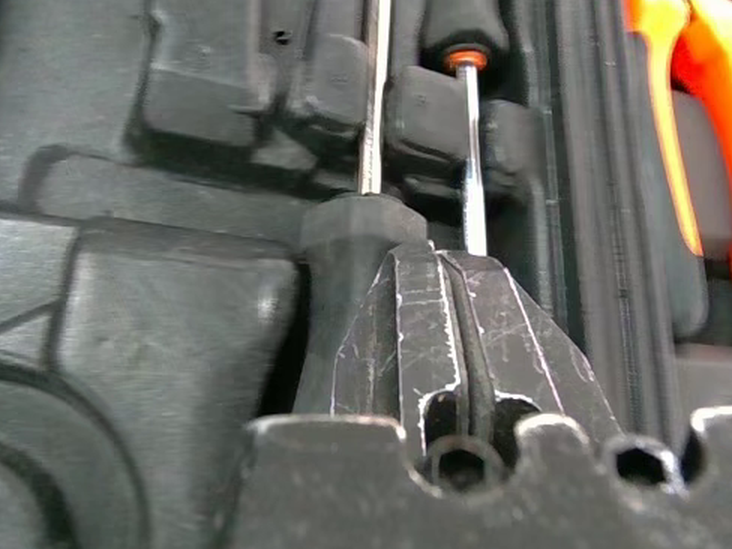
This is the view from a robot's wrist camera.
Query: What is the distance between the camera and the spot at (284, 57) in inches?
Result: 4.6 in.
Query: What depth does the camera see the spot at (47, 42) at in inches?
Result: 4.6 in.
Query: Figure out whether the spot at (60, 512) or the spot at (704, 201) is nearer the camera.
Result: The spot at (60, 512).
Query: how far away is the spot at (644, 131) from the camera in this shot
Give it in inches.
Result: 5.3 in.
